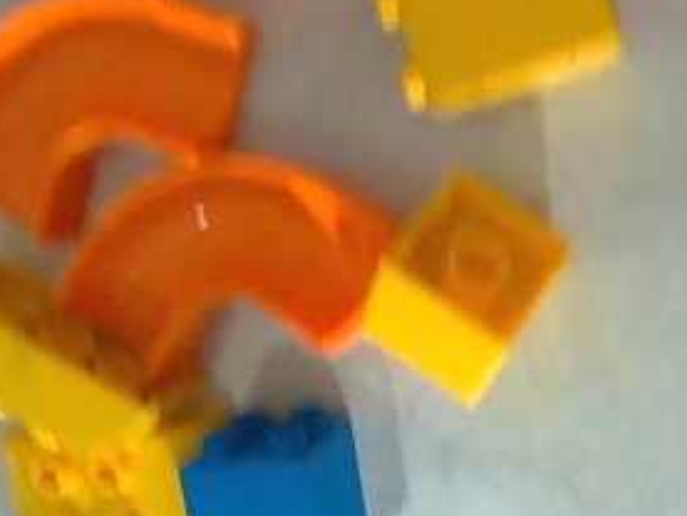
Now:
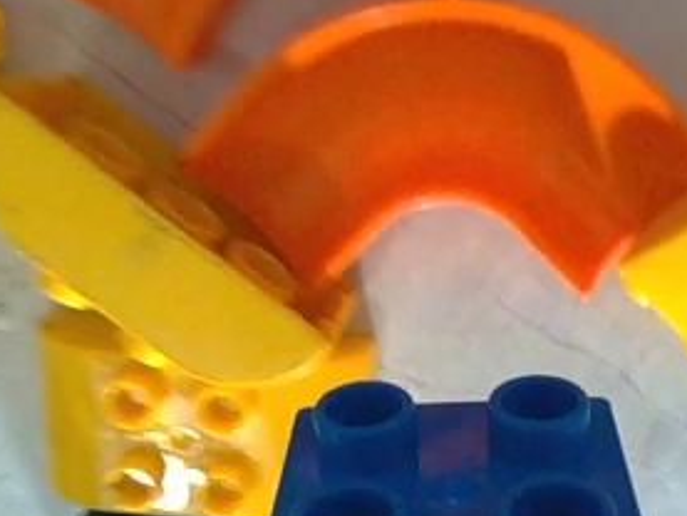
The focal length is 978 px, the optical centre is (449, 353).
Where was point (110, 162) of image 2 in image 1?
[1, 313]
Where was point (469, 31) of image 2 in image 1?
[214, 182]
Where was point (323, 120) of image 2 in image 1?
[140, 261]
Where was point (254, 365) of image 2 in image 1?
[96, 436]
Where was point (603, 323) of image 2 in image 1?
[381, 372]
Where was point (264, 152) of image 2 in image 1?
[108, 290]
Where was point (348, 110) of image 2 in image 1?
[154, 251]
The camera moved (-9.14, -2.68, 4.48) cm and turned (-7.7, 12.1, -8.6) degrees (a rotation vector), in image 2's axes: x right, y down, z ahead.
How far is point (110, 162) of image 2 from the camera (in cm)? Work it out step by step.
In image 1: (1, 313)
Lens distortion: small
Without the rotation = (1, 313) rotated by (7.7, -12.1, 8.6) degrees = (-269, 70)
Disparity in x = -269 - 110 = -379 px
Pixels from centre = -269 - 449 = -718 px
Depth = (focal length * move right - pixels from centre * move ahead) / disparity = (978 * (-9.14) - (-718) * 4.48) / (-379) = (-8938.92 - (-3216.64)) / (-379) = -5722.28 / (-379) = 15.1 cm
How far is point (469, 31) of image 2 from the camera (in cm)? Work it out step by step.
In image 1: (214, 182)
Lens distortion: small
Without the rotation = (214, 182) rotated by (7.7, -12.1, 8.6) degrees = (10, -31)
Disparity in x = 10 - 469 = -459 px
Pixels from centre = 10 - 449 = -439 px
Depth = (focal length * move right - pixels from centre * move ahead) / disparity = (978 * (-9.14) - (-439) * 4.48) / (-459) = (-8938.92 - (-1966.72)) / (-459) = -6972.2 / (-459) = 15.2 cm
